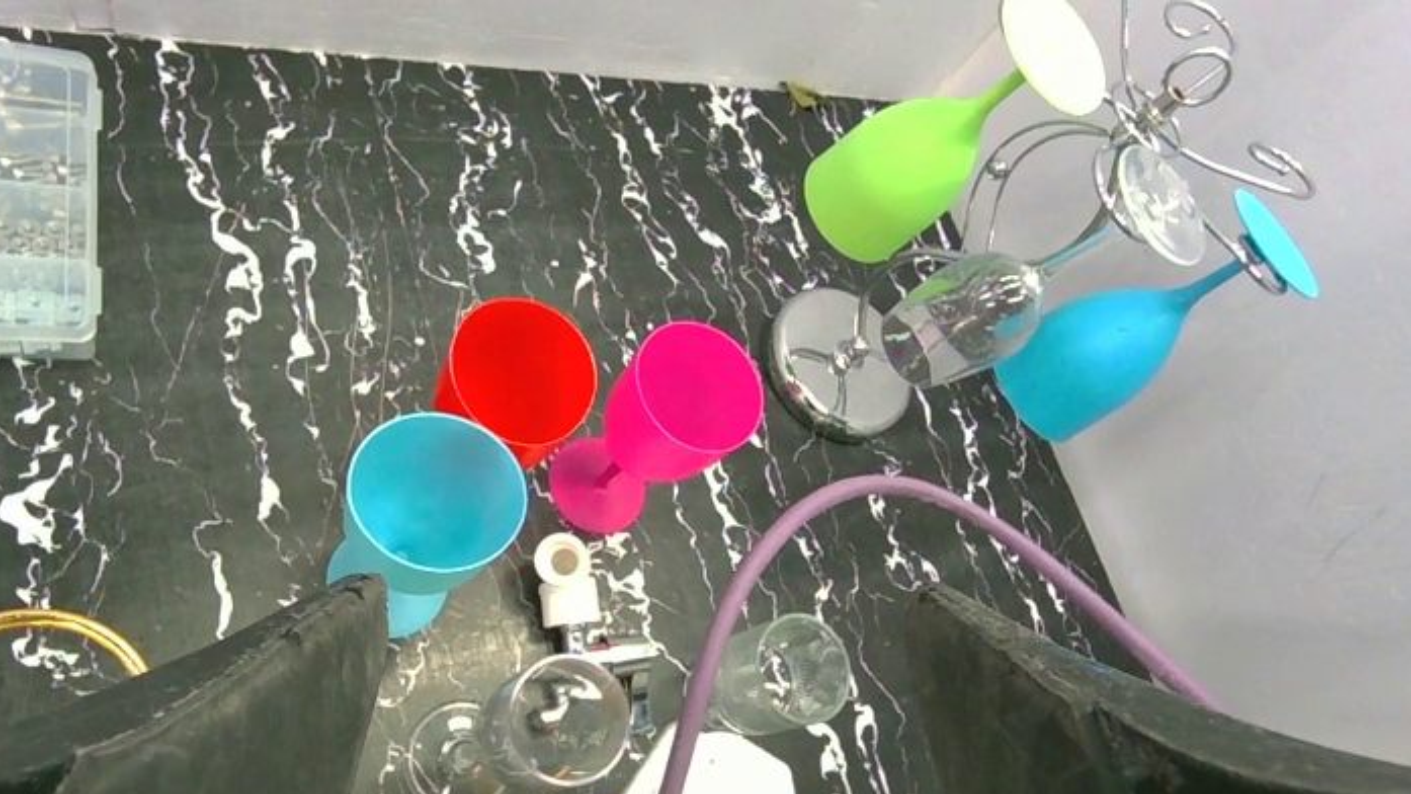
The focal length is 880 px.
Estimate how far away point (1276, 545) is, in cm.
73.2
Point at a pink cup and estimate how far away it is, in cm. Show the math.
Location: (687, 404)
Opposite edges: (610, 399), (702, 469)
Apparent size = √((702 − 610)² + (469 − 399)²) = 116 px
Real size ≈ 6.7 cm
Depth = focal length × real size ÷ apparent size = 880 × 6.7 ÷ 116 = 50.8 cm
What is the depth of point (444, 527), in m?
0.494
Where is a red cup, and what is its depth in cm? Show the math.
Location: (519, 379)
Opposite edges: (457, 333), (583, 417)
Apparent size = √((583 − 457)² + (417 − 333)²) = 151 px
Real size ≈ 8.1 cm
Depth = focal length × real size ÷ apparent size = 880 × 8.1 ÷ 151 = 47.2 cm
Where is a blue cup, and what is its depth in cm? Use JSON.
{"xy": [436, 491], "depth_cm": 47.5}
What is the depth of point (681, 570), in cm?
64.9
